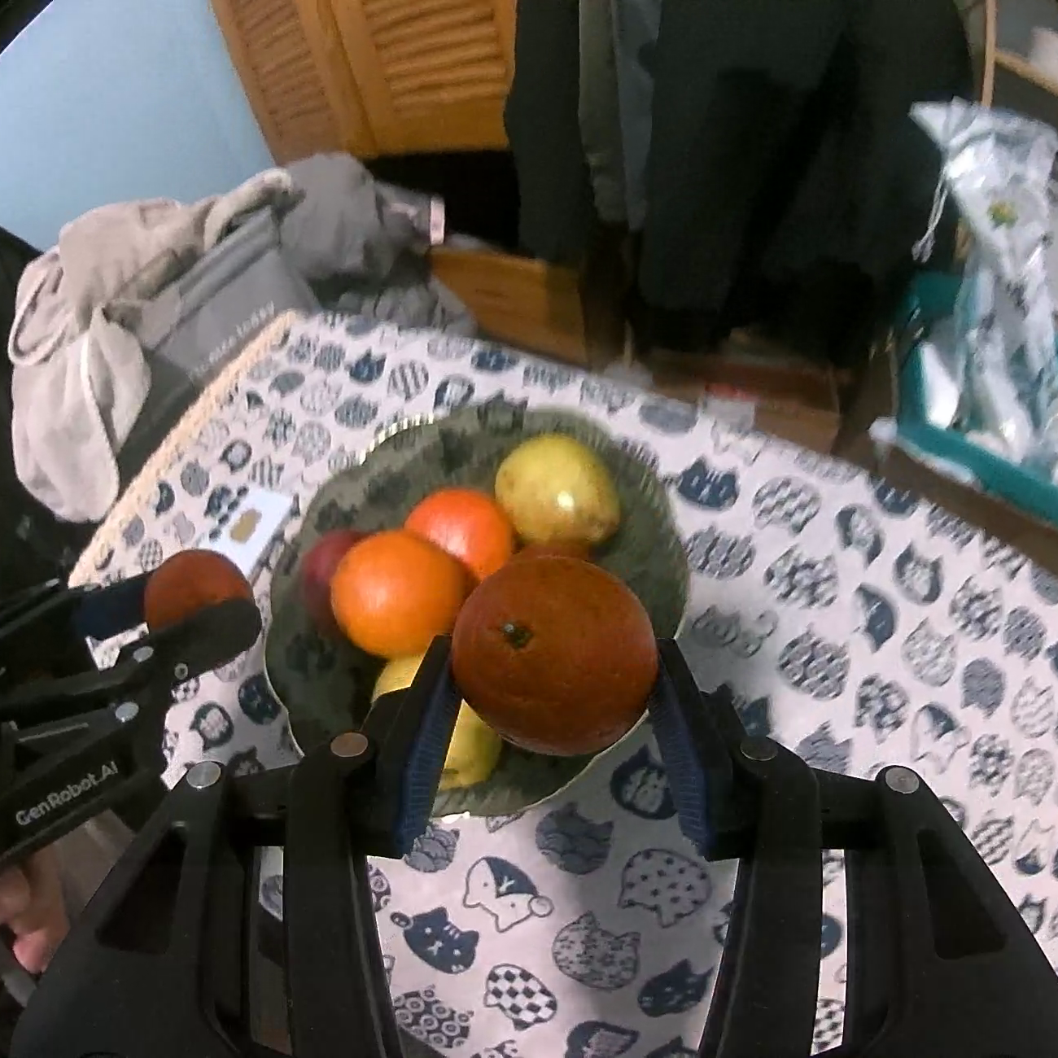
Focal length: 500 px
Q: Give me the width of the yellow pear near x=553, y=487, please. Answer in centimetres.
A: Around 5.6 cm
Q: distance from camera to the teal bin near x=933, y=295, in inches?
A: Around 15.4 in
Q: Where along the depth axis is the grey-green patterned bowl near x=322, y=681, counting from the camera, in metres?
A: Around 0.280 m
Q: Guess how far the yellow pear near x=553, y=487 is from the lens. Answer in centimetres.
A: Around 25.0 cm
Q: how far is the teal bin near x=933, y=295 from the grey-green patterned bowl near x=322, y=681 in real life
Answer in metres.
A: Around 0.672 m
